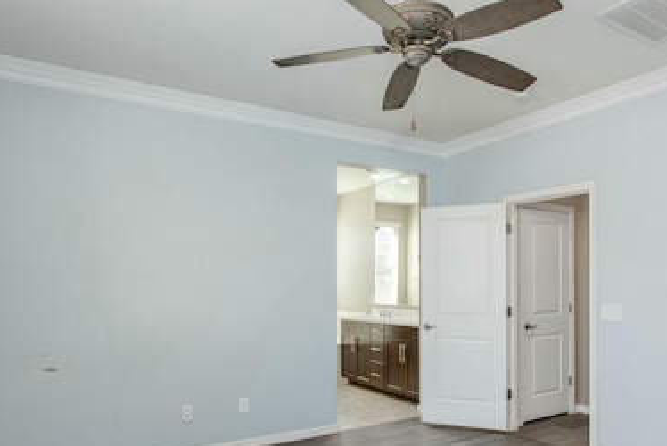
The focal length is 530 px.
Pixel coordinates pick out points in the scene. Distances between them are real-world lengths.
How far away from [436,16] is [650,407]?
297cm

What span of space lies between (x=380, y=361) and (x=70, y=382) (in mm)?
3427

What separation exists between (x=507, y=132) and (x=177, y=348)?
10.8 feet

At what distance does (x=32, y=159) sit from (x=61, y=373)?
1.42 m

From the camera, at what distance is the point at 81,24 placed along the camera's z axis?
128 inches

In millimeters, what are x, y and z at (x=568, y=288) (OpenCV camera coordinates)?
(2401, 665, 5183)

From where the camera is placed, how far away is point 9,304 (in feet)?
11.9

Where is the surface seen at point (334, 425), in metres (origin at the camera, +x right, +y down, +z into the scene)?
(0.02, 1.79, 4.58)

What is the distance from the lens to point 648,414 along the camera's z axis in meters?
3.39

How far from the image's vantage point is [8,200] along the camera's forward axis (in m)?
3.71

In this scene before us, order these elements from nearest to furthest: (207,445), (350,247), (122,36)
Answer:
(122,36), (207,445), (350,247)

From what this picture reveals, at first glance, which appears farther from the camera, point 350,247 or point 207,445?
point 350,247

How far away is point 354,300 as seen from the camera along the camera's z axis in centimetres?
747

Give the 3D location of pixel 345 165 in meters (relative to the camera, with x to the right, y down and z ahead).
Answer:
(0.13, -0.52, 5.03)

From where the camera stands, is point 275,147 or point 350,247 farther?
point 350,247

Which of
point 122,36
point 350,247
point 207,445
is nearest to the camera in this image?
point 122,36

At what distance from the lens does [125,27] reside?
3250mm

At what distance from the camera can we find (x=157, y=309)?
4.04 metres

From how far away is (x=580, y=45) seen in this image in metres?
3.16

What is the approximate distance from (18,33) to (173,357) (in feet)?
7.35

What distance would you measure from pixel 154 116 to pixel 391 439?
10.3 feet

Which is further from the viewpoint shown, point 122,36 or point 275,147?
point 275,147

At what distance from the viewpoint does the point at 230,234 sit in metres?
4.35
